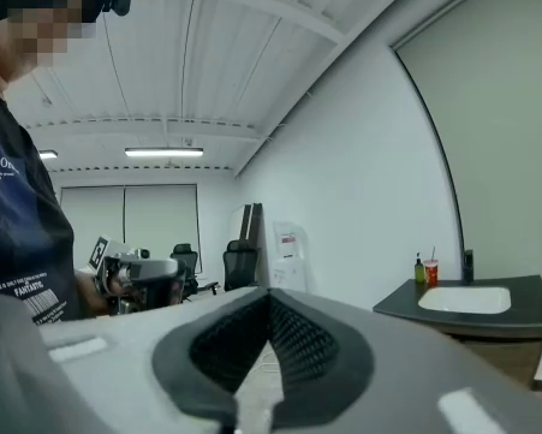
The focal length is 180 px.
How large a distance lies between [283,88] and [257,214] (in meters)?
1.980

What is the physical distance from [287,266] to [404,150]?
157.8cm

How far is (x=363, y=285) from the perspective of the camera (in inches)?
55.68

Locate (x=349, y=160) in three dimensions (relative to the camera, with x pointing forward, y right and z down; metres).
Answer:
(1.465, 0.680, -0.482)

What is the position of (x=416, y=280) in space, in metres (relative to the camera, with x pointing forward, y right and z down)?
(0.911, 0.869, 0.398)

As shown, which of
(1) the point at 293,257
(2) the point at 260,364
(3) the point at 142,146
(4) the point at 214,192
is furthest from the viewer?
(4) the point at 214,192

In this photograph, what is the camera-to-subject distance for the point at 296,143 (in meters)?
2.140

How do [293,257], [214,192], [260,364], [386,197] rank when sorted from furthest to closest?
[214,192] > [293,257] > [260,364] > [386,197]

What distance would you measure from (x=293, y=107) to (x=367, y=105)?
114.7 cm

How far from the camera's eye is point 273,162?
106.10 inches

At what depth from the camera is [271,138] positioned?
2691mm

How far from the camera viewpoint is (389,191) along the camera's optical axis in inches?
45.72

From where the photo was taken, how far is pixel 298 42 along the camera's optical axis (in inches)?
49.00

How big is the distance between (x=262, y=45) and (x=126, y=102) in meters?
1.685

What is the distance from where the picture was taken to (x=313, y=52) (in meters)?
1.353

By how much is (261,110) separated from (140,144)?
2.093 meters

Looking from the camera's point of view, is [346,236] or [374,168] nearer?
[374,168]

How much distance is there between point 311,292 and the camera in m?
2.056

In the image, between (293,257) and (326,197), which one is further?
(293,257)

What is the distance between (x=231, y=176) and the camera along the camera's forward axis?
4.090 m

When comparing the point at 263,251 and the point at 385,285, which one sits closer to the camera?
the point at 385,285

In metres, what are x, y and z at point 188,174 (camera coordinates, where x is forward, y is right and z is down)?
(3.678, -1.797, -0.892)

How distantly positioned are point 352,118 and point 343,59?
2.095 ft
